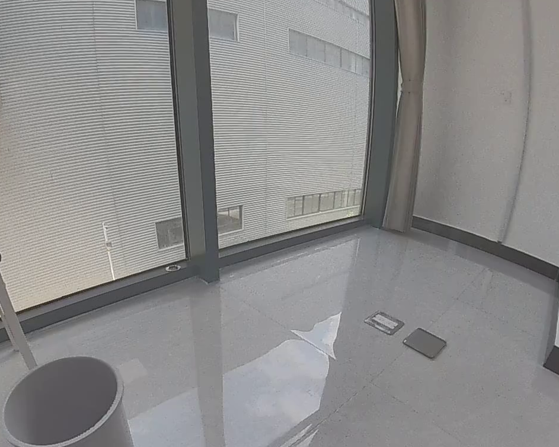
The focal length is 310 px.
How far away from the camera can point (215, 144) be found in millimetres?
1403

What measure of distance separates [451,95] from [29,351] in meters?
2.682

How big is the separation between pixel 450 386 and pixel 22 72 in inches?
66.23

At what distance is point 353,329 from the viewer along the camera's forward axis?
104.1cm

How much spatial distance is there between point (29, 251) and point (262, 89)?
1.268 m

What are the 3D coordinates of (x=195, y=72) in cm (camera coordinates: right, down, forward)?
(-28.1, -56.9, 110.4)

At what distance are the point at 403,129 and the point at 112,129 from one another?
1.796m

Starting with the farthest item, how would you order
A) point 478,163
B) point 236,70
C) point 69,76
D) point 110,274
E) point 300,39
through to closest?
1. point 478,163
2. point 300,39
3. point 236,70
4. point 110,274
5. point 69,76

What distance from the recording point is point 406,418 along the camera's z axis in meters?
0.665

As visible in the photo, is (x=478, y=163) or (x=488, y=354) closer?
(x=488, y=354)

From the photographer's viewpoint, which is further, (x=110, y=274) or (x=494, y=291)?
(x=494, y=291)

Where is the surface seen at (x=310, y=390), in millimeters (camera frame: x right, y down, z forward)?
(97, 432, 744)

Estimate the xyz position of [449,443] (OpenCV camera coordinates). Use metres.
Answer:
(0.445, 0.487, 0.588)

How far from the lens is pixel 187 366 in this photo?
78.9 cm

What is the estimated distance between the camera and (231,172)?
4.907 feet

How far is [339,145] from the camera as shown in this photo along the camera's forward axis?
2080 millimetres

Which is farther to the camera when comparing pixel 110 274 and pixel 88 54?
pixel 110 274

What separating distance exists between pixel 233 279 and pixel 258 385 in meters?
0.663

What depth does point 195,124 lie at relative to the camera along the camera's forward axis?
3.815 feet

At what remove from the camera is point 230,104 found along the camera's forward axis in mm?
1426

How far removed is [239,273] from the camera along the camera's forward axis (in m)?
1.433

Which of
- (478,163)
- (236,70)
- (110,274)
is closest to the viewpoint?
(110,274)

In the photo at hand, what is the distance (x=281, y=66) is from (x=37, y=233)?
138.7 cm
